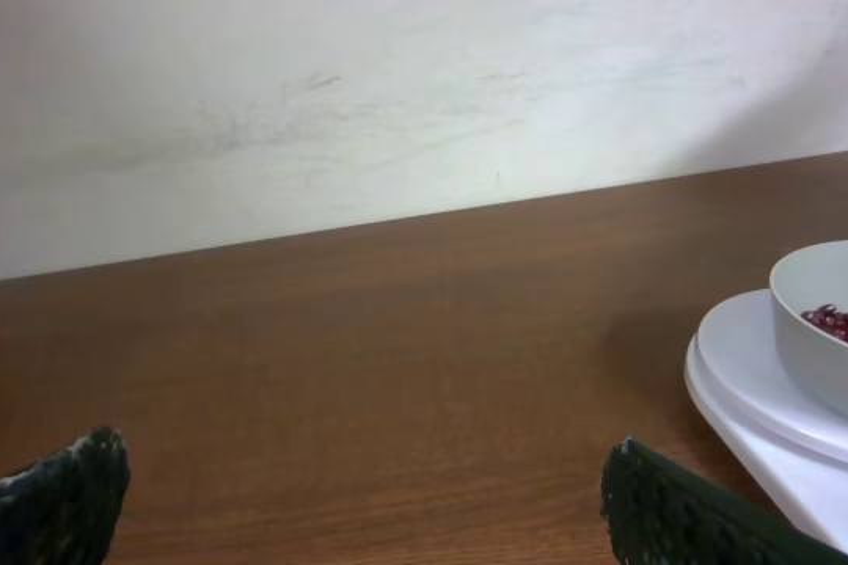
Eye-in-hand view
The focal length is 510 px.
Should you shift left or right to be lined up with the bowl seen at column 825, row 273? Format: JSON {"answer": "right"}
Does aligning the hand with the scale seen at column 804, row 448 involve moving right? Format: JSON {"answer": true}
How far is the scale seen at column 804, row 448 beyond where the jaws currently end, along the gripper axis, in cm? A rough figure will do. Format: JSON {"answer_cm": 11}
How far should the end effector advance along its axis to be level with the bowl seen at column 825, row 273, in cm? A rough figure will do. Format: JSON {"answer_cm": 19}
